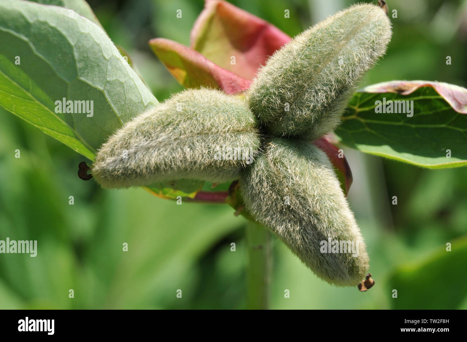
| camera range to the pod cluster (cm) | 12 |
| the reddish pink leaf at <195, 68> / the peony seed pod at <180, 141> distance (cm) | 3 |
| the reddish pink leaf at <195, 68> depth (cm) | 14 |
